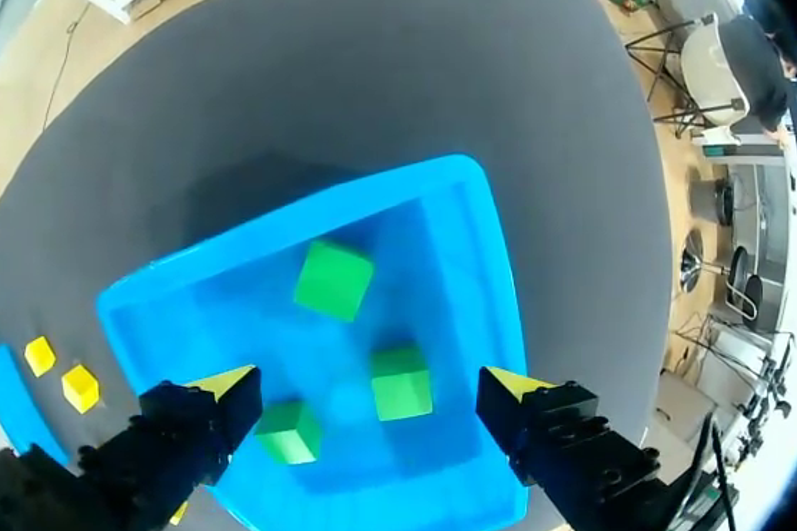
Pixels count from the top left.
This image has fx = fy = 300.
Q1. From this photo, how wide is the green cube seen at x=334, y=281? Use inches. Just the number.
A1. 1

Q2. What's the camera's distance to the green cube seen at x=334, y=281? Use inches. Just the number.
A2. 5

